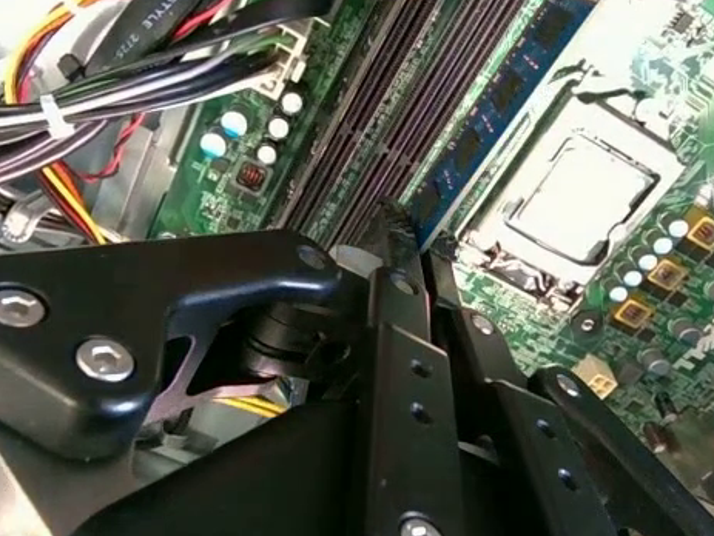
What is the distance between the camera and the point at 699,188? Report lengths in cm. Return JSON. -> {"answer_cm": 20}
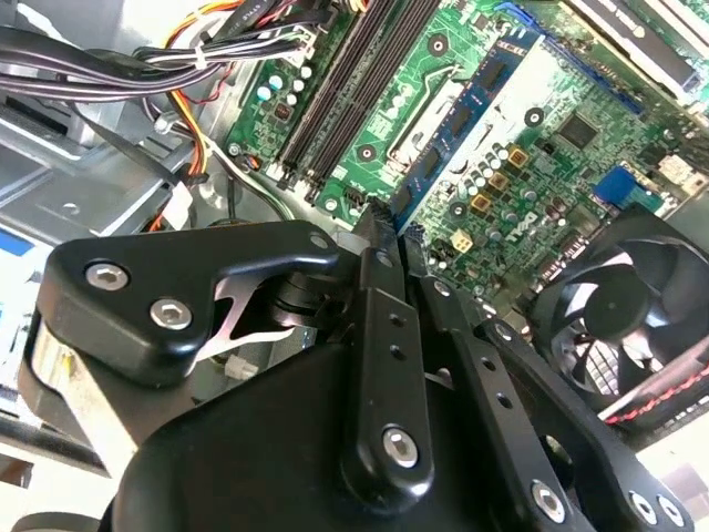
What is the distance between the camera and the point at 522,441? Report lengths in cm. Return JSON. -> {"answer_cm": 7}
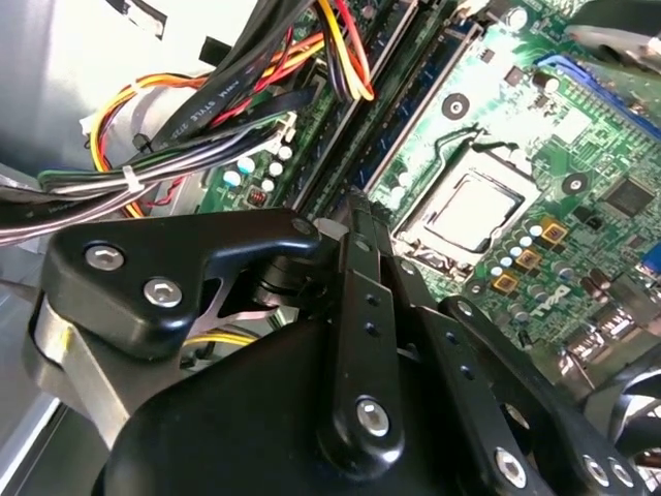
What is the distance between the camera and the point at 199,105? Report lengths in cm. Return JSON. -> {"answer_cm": 12}
